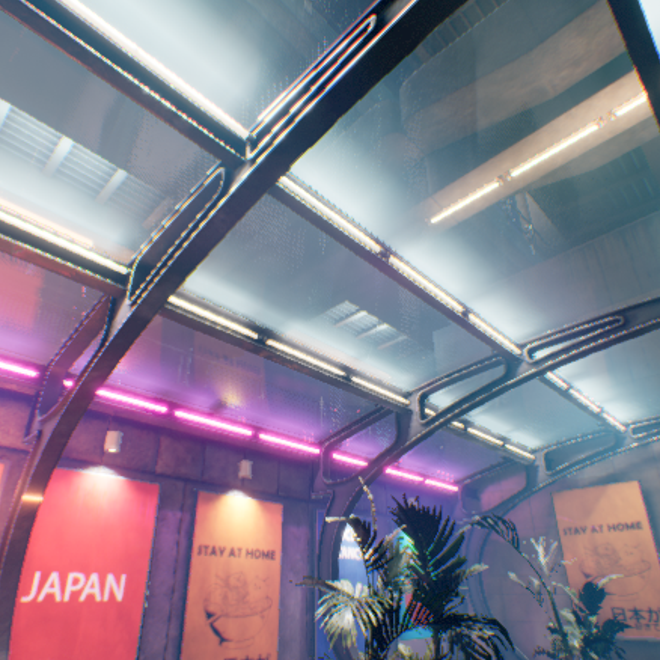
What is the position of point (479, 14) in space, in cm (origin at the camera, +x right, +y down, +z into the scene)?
(373, -778, 1292)

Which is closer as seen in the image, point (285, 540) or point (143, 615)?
point (143, 615)

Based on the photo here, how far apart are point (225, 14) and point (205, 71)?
143 centimetres

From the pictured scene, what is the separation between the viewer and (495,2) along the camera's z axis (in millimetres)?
12730

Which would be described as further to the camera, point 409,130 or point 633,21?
point 409,130

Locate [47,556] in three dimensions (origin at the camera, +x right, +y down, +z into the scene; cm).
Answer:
(-518, 417, 839)

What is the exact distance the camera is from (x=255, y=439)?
11782 mm

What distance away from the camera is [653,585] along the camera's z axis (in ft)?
43.3

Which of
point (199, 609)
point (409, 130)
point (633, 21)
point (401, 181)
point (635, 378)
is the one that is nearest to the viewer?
point (633, 21)

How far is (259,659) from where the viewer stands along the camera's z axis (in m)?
10.5

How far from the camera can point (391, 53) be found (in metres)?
4.48

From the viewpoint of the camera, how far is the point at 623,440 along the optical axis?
14.6 meters

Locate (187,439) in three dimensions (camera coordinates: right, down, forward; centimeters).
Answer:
(-347, 269, 1147)

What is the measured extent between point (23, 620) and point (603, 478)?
54.4 feet

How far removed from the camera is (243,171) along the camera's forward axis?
5692mm

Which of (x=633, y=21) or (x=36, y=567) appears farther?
(x=36, y=567)

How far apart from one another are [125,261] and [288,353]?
11940 millimetres

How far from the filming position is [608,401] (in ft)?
55.0

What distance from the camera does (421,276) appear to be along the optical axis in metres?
8.04

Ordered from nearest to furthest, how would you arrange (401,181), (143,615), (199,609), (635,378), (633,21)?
(633,21) → (143,615) → (199,609) → (401,181) → (635,378)

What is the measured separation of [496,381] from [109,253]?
1471cm

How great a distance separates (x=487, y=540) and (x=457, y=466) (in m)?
3.14

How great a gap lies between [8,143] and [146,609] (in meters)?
14.9
